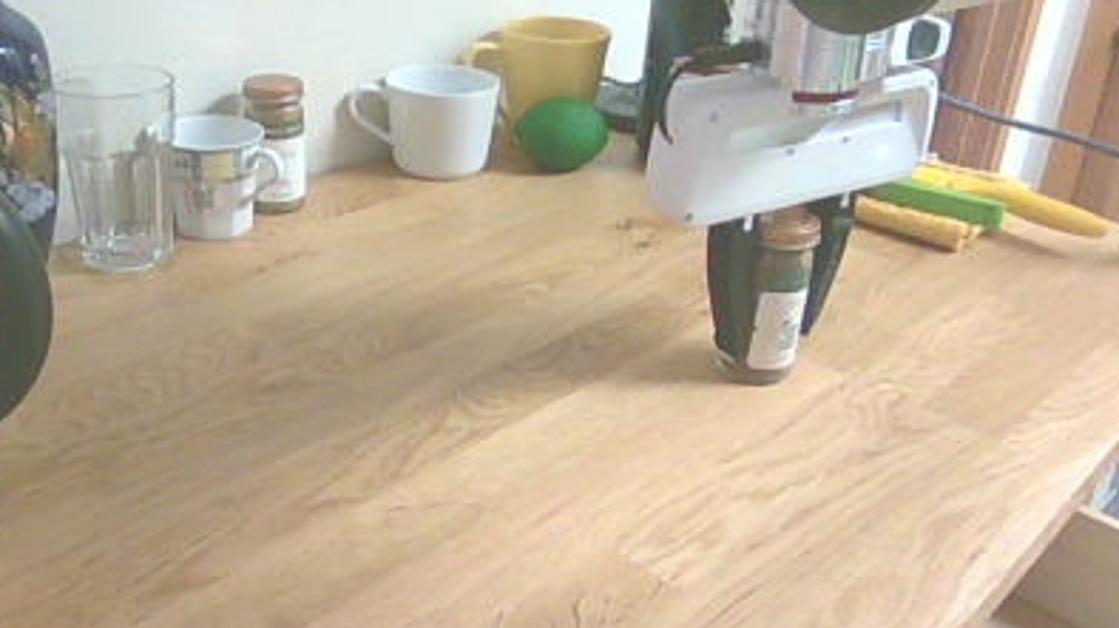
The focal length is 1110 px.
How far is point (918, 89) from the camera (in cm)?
66.2
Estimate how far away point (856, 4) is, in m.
0.469
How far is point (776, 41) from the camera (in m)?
0.597
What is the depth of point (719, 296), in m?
0.676
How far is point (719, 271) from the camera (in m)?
0.666
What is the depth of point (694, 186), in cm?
60.2
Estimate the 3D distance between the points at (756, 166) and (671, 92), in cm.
7.2
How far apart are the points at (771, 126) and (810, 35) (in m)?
0.056
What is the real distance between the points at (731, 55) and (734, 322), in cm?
16.7
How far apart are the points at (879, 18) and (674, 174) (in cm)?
15.5
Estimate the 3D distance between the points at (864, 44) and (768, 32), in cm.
5.0
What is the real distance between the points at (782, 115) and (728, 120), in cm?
4.3
